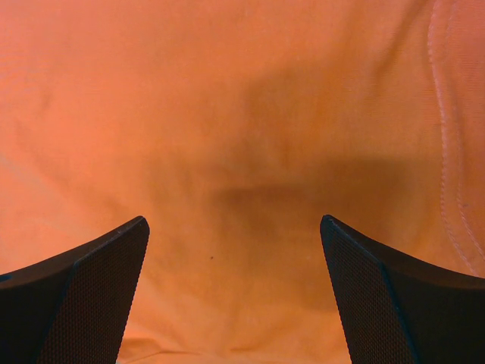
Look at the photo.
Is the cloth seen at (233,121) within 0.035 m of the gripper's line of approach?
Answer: yes
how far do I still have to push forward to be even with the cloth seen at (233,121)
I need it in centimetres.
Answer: roughly 5.8 cm
